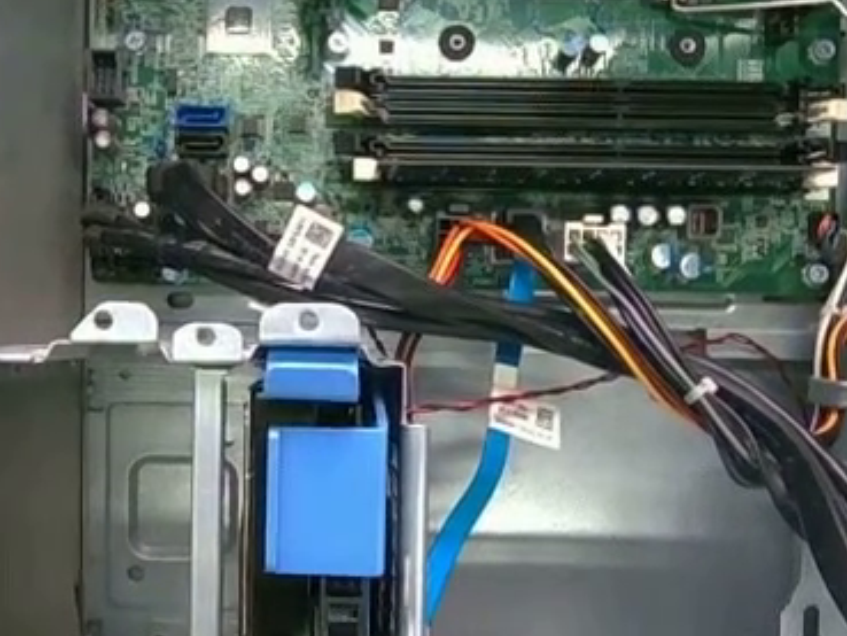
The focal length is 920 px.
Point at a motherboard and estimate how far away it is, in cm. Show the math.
Position in the image: (382, 10)
Opposite edges: (92, 48), (841, 48)
Size in the image = 841 − 92 = 749 px
Physical size ≈ 24.2 cm
Distance = focal length × physical size / size in the image = 920 × 24.2 / 749 = 29.7 cm
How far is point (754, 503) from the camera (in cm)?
31.6
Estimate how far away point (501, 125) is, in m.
0.29
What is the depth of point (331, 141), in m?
0.30
